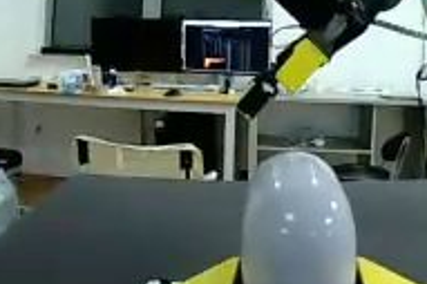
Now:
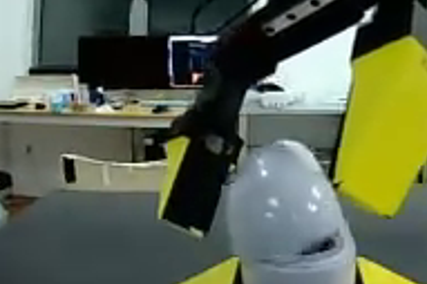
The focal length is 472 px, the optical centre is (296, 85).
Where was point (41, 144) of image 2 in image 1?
[52, 123]
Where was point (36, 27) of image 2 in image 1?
[50, 7]
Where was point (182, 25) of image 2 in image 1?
[194, 8]
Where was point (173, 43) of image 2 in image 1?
[186, 27]
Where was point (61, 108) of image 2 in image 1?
[73, 89]
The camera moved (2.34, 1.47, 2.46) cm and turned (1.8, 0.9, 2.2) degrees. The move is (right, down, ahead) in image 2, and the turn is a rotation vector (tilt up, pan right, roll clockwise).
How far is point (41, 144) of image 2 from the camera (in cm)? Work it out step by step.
Match in image 1: (52, 123)
Lens distortion: too large to triangulate
Depth ≈ 257.6 cm
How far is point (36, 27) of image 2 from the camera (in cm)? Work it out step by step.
Match in image 1: (50, 7)
Lens distortion: too large to triangulate
Depth ≈ 282.7 cm
